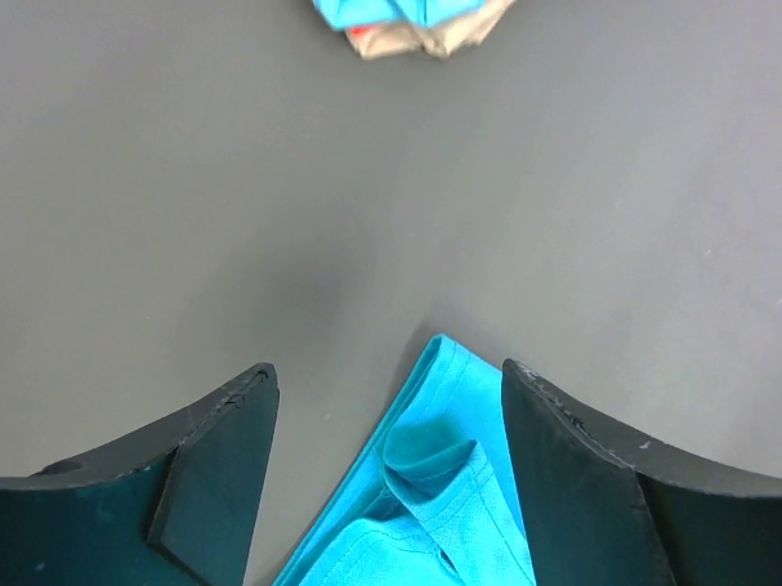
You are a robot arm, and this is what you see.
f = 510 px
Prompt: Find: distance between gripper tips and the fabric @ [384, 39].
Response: 194 millimeters

